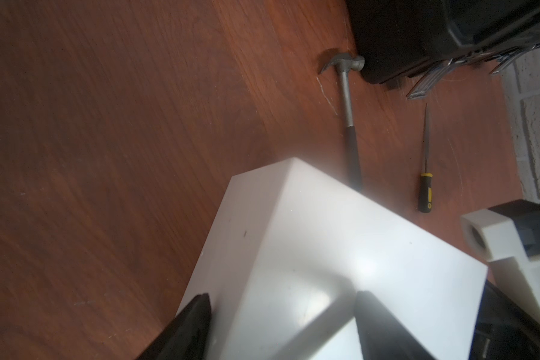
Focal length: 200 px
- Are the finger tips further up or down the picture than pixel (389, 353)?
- The finger tips are further up in the picture.
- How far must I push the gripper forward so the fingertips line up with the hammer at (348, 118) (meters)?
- Roughly 0.215 m ahead of the tips.
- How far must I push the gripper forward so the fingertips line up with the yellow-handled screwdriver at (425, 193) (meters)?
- Roughly 0.223 m ahead of the tips.
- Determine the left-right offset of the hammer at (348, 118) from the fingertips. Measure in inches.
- I'd say 3.4 in to the right.
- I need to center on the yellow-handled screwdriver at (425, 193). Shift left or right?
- Should be right.
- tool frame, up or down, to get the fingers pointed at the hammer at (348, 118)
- In the tool frame, pointing straight at the hammer at (348, 118) requires the gripper to move up.
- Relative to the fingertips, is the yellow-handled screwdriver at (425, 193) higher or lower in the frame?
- In the frame, the yellow-handled screwdriver at (425, 193) appears higher than the fingertips.
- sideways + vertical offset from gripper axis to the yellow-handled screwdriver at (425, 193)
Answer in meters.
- The gripper should go 0.229 m to the right and 0.074 m down.
